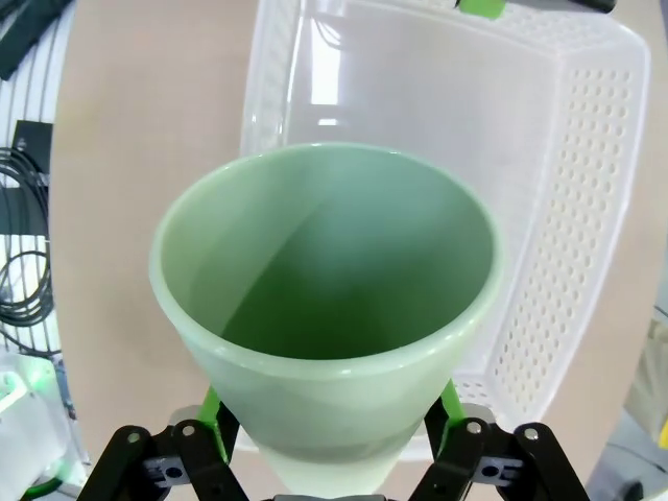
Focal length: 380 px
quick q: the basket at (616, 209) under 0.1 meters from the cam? No
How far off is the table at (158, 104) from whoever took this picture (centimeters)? About 23.2 centimeters
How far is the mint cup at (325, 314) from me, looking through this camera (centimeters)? About 16.4 centimeters
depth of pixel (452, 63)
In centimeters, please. About 24.6 centimeters
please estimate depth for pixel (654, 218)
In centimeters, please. About 29.4 centimeters
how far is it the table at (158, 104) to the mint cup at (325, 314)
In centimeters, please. About 19.3 centimeters
